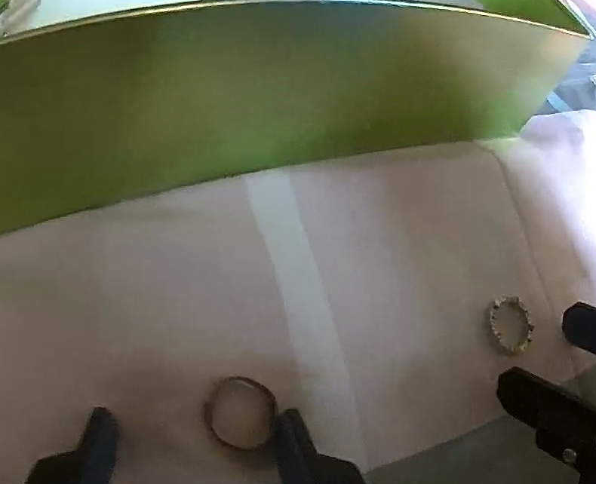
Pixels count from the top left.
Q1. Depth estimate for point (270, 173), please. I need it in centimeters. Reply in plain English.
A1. Judging by eye, point (270, 173) is 16.3 centimetres from the camera.

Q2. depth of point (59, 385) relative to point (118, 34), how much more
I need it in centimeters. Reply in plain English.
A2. Along the optical axis, point (59, 385) is offset behind point (118, 34) by 2.3 centimetres.

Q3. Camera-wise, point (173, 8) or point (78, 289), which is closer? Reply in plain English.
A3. In the comparison between point (173, 8) and point (78, 289), the closer to the camera is point (173, 8).

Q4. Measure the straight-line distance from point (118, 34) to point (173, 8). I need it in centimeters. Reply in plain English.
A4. From point (118, 34) to point (173, 8) it is 1.3 centimetres.

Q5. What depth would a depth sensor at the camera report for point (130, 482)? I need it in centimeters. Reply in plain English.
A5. The depth of point (130, 482) is 10.4 centimetres.

